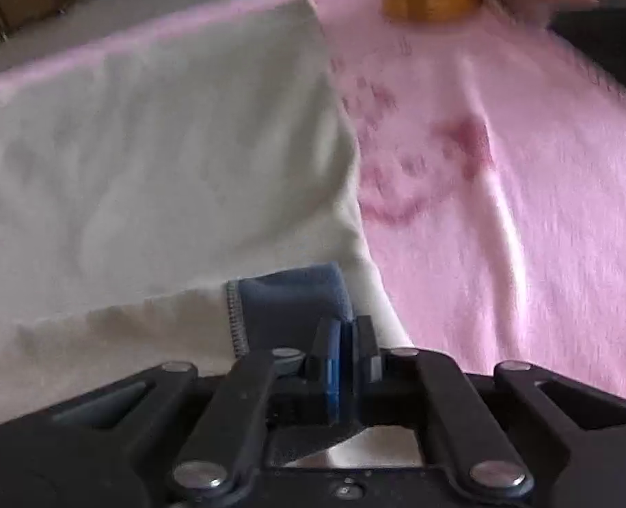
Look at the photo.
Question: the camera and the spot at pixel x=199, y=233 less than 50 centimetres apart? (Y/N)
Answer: Y

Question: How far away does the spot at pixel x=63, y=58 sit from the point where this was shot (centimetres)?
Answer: 50 centimetres

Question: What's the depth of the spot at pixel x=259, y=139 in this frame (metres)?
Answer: 0.32 metres

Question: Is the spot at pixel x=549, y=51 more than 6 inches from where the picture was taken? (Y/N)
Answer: Y

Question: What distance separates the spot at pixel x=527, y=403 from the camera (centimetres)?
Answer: 7 centimetres

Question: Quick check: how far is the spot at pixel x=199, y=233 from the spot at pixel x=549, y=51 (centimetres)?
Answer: 28 centimetres

